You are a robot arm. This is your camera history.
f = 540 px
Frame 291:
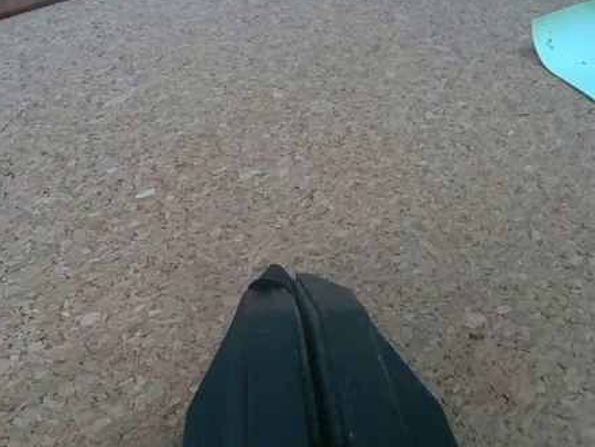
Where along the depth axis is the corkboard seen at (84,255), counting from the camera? About 0.110 metres from the camera.
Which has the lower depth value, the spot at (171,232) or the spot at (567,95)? The spot at (171,232) is nearer.
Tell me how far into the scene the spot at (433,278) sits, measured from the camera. 0.114 metres.
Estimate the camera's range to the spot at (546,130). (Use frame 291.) 0.153 metres from the camera.
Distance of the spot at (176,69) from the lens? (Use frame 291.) 0.162 metres from the camera.
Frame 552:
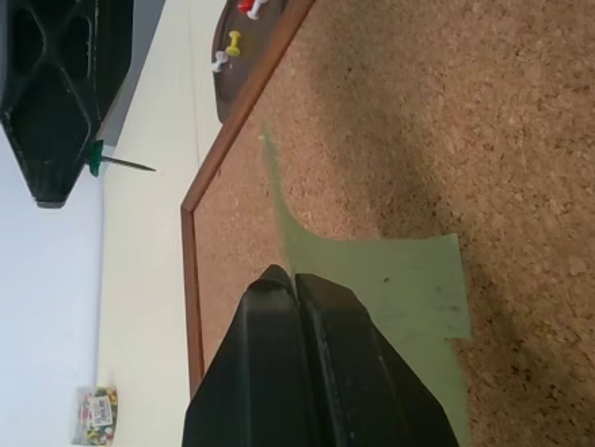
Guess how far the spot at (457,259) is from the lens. Depth: 0.132 metres.
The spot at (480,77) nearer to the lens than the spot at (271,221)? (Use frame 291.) Nope
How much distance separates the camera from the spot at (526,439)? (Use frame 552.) Around 0.108 metres.
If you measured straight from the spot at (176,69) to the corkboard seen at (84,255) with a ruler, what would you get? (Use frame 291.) Somewhere around 0.075 metres.
